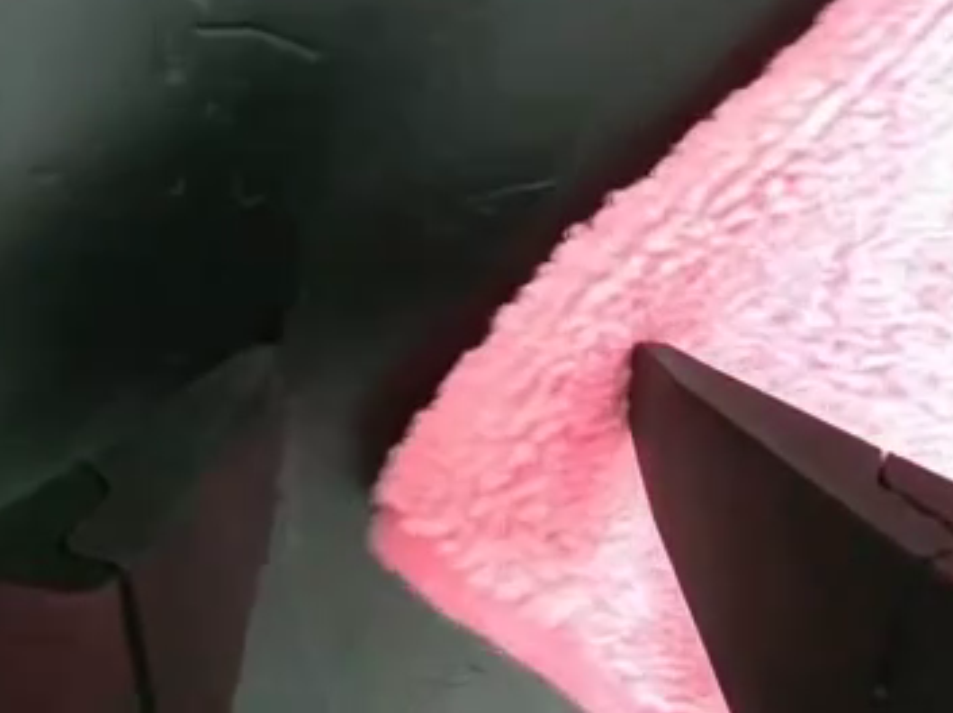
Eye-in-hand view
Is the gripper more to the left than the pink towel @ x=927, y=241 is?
yes
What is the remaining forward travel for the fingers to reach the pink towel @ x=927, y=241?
~0.012m
